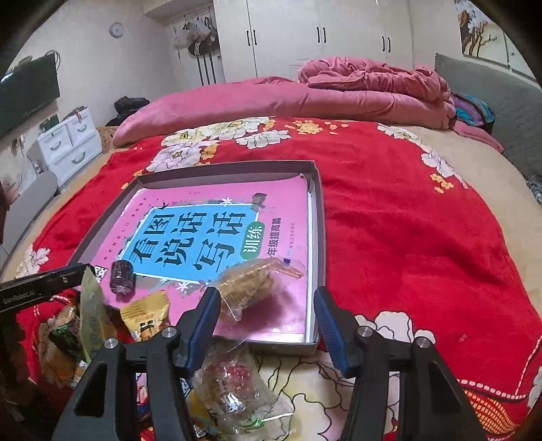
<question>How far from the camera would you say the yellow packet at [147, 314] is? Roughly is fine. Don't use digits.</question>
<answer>eleven centimetres</answer>
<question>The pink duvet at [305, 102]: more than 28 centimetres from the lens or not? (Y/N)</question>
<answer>Y</answer>
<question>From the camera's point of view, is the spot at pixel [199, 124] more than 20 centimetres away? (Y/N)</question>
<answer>Y</answer>
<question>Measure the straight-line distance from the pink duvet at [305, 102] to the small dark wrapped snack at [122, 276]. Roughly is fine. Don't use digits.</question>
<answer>sixty-two centimetres</answer>
